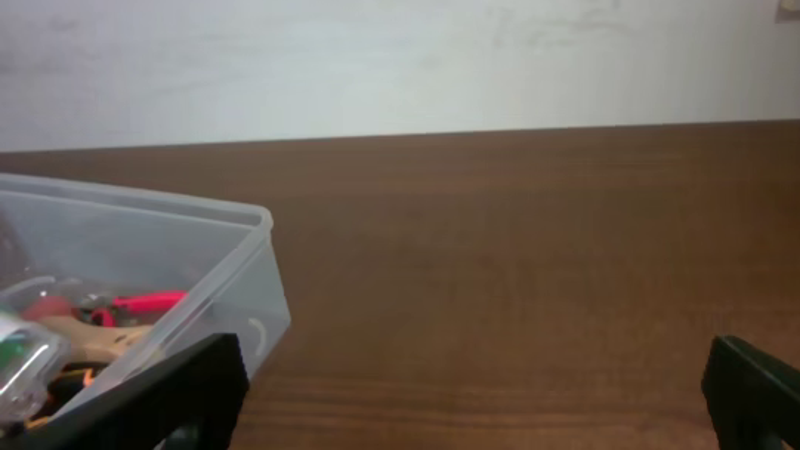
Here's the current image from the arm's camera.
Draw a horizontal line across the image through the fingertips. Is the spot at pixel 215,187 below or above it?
In the image, the spot at pixel 215,187 is above the fingertips.
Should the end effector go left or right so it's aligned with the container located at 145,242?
Left, as far as I can tell.
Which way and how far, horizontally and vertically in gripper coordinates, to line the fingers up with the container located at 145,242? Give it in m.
Go 0.268 m left and 0.137 m down.
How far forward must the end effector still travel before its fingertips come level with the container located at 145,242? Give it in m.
About 0.262 m along the axis.
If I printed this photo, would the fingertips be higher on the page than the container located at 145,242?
No.
